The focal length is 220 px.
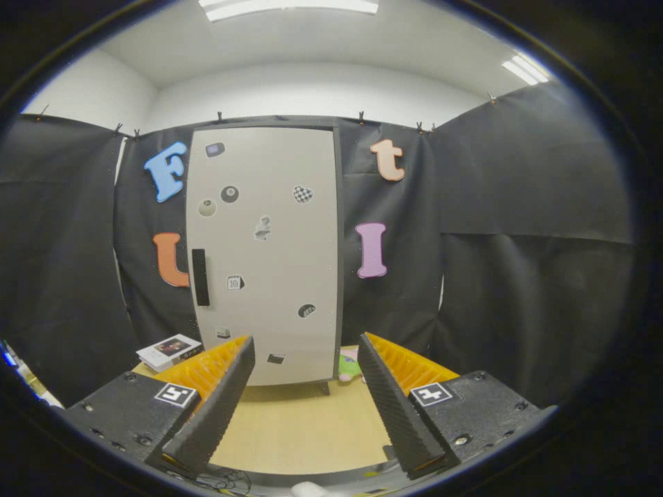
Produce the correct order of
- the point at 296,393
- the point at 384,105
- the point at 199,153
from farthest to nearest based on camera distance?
1. the point at 384,105
2. the point at 296,393
3. the point at 199,153

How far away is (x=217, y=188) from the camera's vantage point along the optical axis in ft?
1.498

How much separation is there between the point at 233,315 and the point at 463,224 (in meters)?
1.128

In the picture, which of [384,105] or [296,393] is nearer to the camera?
[296,393]

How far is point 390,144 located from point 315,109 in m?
0.507

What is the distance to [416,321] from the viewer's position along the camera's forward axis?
3.999 ft

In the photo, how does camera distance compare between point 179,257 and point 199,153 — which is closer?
point 199,153

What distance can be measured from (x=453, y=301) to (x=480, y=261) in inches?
12.94

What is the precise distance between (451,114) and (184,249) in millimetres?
2128

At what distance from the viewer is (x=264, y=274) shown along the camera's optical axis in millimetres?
501

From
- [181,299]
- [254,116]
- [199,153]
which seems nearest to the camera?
[199,153]

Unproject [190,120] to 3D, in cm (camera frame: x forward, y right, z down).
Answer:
(90.8, -80.6, -90.5)

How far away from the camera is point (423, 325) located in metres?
1.221

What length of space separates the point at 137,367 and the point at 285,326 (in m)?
0.797

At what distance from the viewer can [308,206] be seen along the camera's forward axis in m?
0.512

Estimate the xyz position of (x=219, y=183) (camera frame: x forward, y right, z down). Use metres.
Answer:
(0.457, -0.260, -0.178)

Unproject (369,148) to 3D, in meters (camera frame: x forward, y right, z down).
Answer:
(1.140, 0.237, -0.654)

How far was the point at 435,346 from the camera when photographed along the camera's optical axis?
3.836 feet

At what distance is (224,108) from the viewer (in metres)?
0.965

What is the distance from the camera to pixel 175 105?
872 millimetres

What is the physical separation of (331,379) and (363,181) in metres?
1.052

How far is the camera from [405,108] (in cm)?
119.5

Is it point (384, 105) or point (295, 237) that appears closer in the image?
point (295, 237)
